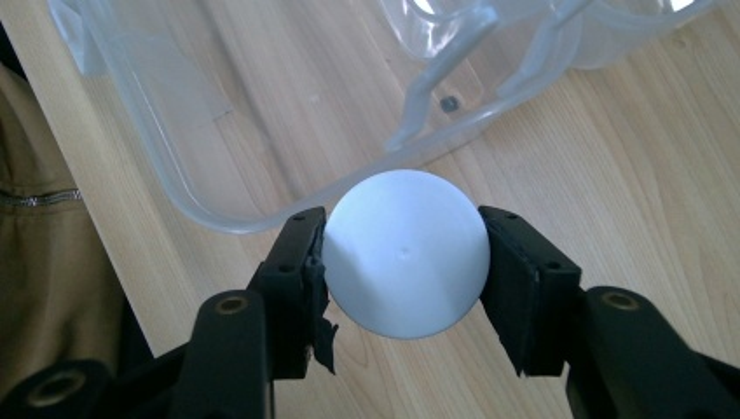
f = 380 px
Looking through the camera, pixel 552,379 is about 24.3cm away.
Pixel 383,330 appears at a camera distance of 7.8cm.
Of pixel 538,283 and pixel 145,250, the more remote from the camera is pixel 145,250.
From where the picture was taken, pixel 137,95 is about 16.4cm away.
From the look of it, the white ball at 402,254 is 7.9cm from the camera.
Pixel 145,250 and the white ball at 402,254 sit about 23.1cm from each other.
From where the picture was taken, pixel 512,261 is about 7.4cm away.
The picture puts pixel 712,330 at a depth of 24.9cm.
